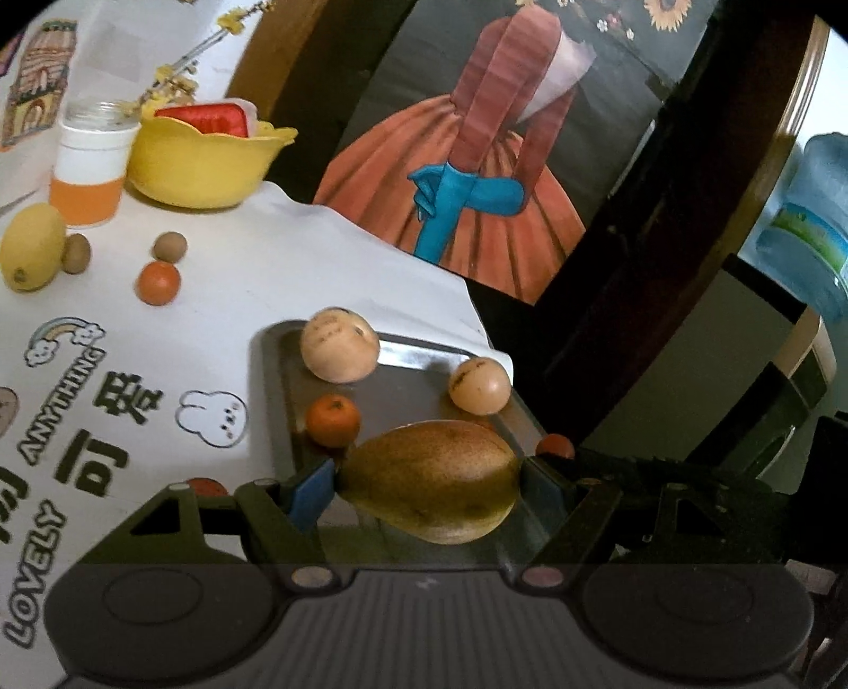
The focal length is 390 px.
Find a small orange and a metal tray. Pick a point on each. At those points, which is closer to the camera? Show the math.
Small orange: pixel (334, 422), depth ~ 20.0 cm
Metal tray: pixel (408, 371), depth ~ 30.5 cm
Compare the depths: 20.0 < 30.5
Answer: small orange
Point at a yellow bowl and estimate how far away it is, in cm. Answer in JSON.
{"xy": [204, 170], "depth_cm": 29.9}
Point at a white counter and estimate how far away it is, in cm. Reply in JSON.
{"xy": [297, 265], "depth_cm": 36.1}
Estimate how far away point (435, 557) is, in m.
0.181
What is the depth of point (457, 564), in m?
0.181
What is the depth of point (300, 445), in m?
0.198
